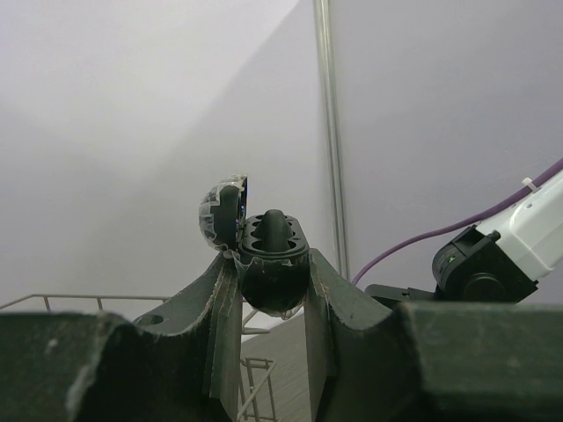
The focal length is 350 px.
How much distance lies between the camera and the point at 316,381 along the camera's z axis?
3.48 inches

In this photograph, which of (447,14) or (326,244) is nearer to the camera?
(447,14)

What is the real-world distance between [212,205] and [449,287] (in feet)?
0.870

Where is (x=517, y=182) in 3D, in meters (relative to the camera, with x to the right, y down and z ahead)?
(0.462, -0.060, 0.671)

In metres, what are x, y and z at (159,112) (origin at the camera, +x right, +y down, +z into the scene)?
(-0.245, -0.202, 0.688)

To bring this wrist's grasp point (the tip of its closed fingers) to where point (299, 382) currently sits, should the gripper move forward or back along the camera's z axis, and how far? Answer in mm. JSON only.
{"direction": "forward", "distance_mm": 481}

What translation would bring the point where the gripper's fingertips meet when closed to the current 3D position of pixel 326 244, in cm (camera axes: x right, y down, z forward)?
(13.5, 7.6, 87.7)

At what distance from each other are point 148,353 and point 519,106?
2.615 ft

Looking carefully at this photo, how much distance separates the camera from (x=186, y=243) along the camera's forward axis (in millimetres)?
740

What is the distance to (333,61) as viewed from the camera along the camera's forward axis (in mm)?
975

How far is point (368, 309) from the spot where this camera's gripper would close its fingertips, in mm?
73

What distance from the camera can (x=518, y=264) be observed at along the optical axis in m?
0.289

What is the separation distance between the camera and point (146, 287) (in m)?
0.689

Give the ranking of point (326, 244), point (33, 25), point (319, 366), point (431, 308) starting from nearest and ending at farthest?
1. point (431, 308)
2. point (319, 366)
3. point (33, 25)
4. point (326, 244)

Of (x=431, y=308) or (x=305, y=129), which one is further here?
(x=305, y=129)

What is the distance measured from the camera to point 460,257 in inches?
12.14

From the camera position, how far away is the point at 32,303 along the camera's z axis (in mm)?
569

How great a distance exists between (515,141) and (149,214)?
28.84 inches

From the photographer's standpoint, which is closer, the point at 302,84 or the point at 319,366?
the point at 319,366

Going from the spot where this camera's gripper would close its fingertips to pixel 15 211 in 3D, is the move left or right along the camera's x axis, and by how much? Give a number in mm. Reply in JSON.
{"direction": "left", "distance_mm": 424}

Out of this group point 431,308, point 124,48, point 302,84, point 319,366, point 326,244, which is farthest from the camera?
point 326,244

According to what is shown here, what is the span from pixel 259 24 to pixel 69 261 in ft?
2.202

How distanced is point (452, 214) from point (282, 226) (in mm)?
762

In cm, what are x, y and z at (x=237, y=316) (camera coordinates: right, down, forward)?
(-1.4, 3.2, 10.7)

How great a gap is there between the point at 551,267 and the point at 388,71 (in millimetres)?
688

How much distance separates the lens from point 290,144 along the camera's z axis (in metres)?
0.916

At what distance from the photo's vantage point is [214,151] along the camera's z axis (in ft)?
2.530
